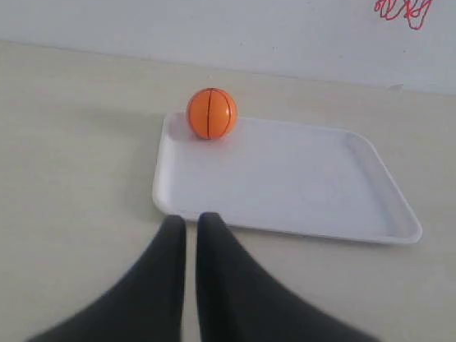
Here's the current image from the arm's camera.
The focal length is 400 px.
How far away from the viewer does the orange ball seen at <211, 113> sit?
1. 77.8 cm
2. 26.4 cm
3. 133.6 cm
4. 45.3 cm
4
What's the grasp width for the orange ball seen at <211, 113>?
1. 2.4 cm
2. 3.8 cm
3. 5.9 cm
3
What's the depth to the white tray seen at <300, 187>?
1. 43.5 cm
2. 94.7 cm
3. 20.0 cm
1
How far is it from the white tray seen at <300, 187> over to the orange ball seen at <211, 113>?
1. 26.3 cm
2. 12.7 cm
2
